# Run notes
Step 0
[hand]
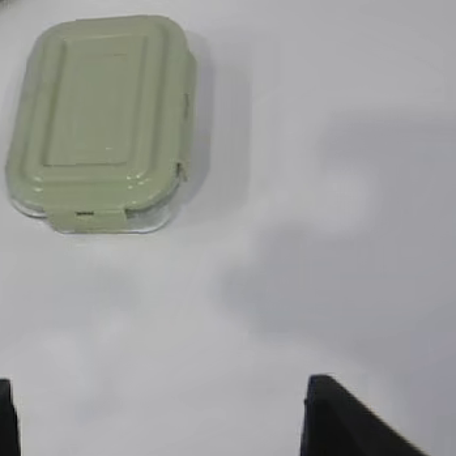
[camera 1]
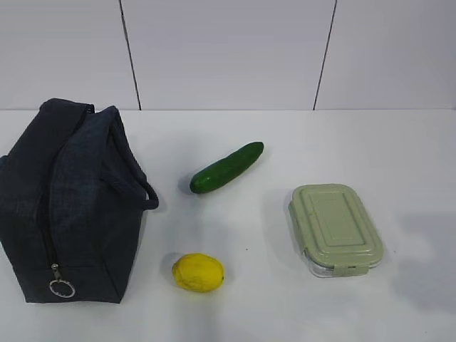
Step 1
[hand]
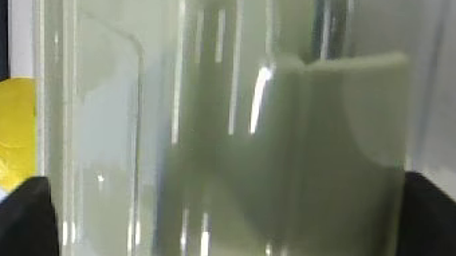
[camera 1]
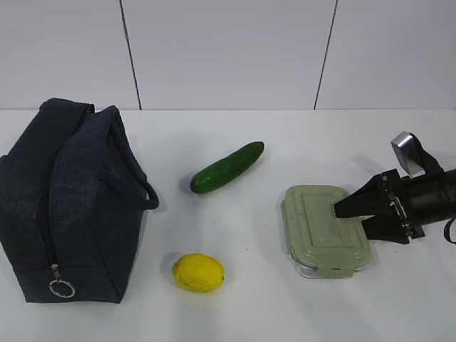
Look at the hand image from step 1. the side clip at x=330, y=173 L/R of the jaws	Right
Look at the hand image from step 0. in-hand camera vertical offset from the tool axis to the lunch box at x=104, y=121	Up 7 mm
